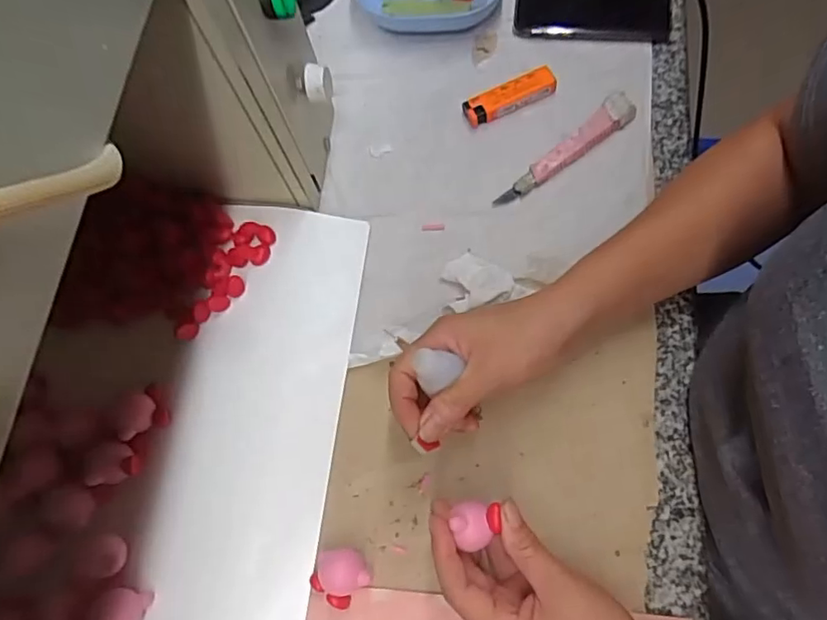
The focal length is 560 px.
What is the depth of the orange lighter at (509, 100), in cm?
48.2
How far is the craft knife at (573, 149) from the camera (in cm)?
46.3
